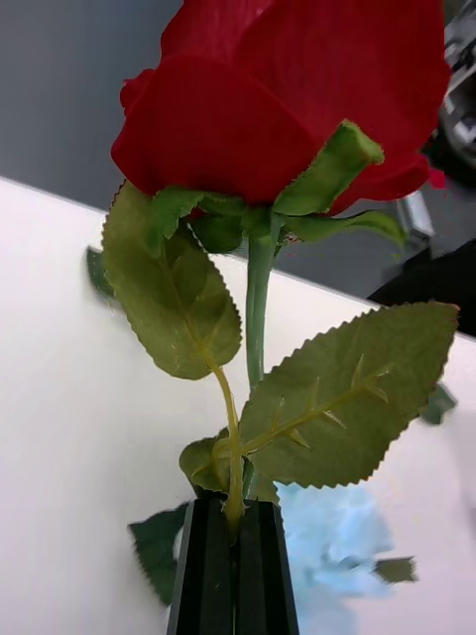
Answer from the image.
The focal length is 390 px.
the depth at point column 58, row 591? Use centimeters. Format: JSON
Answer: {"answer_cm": 23.6}
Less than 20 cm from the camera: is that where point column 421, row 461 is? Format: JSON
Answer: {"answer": false}
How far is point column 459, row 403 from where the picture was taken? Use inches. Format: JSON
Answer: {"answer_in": 22.0}
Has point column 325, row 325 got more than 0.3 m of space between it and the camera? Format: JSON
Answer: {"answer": true}
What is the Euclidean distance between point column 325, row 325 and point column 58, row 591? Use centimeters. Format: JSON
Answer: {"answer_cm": 35.7}
